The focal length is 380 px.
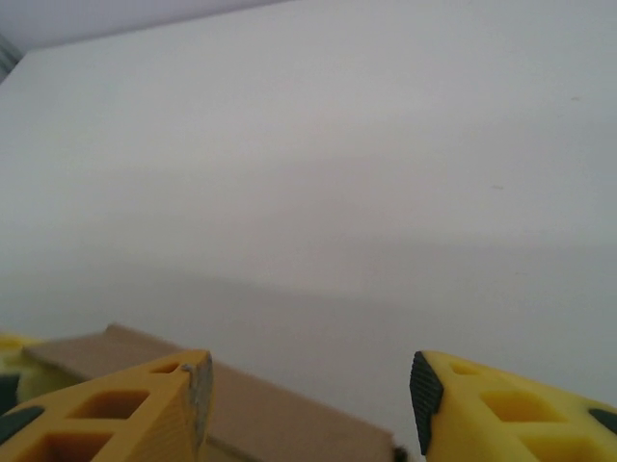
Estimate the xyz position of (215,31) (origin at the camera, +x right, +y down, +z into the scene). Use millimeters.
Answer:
(-132, -277, 519)

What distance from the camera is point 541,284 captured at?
23.4 cm

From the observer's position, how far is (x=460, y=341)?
0.756ft

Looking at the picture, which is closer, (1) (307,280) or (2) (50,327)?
(1) (307,280)

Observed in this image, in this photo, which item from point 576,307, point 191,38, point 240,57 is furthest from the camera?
point 191,38

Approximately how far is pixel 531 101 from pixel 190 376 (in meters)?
0.338

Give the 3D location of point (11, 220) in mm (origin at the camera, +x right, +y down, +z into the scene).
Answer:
(-341, -11, 425)

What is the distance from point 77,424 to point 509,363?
0.734ft

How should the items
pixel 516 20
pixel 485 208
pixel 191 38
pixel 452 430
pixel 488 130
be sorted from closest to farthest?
pixel 452 430 → pixel 485 208 → pixel 488 130 → pixel 516 20 → pixel 191 38

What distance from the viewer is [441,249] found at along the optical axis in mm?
264

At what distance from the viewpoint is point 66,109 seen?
1.723ft

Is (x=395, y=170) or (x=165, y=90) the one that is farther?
(x=165, y=90)

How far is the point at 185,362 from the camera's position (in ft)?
0.275

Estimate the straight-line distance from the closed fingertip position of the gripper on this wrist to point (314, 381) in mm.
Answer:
161

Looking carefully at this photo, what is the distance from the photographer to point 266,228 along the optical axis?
1.041ft

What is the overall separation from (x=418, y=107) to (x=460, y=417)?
31.6 cm

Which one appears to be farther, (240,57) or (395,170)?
(240,57)

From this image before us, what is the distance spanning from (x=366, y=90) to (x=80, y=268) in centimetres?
32.5

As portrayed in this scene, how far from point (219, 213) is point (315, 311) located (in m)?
0.135

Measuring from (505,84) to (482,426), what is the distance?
0.340 metres

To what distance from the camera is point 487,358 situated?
0.726 ft

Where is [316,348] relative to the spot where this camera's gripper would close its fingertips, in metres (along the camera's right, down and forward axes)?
(0.003, 0.044, 0.159)

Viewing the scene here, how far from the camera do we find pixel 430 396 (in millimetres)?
85

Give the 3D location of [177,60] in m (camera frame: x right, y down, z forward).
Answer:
(-0.180, -0.231, 0.508)

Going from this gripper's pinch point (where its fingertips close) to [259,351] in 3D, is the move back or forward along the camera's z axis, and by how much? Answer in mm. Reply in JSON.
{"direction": "forward", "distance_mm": 170}

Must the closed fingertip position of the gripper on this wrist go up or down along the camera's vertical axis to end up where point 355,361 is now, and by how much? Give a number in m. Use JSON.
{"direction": "down", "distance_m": 0.049}

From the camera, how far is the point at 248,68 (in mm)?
449
